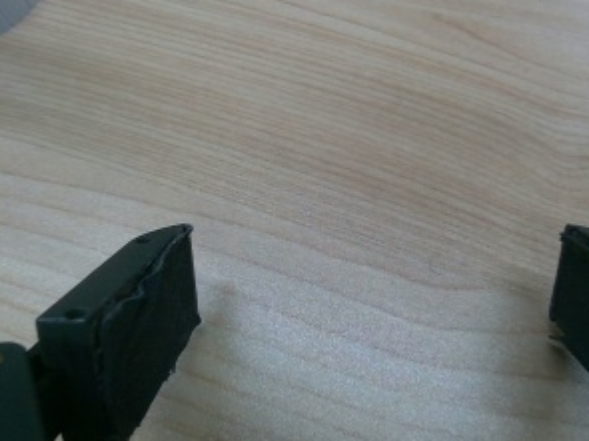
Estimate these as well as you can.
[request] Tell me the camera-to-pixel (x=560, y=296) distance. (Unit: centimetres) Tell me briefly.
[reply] The camera is separated from pixel (x=560, y=296) by 8.7 cm.
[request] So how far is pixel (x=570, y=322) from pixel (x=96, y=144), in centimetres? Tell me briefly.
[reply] A string stretched from pixel (x=570, y=322) to pixel (x=96, y=144) would measure 13.2 cm.
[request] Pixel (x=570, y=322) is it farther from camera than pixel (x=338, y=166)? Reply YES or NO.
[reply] NO.
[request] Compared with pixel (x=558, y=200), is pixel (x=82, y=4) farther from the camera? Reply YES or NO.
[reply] YES.
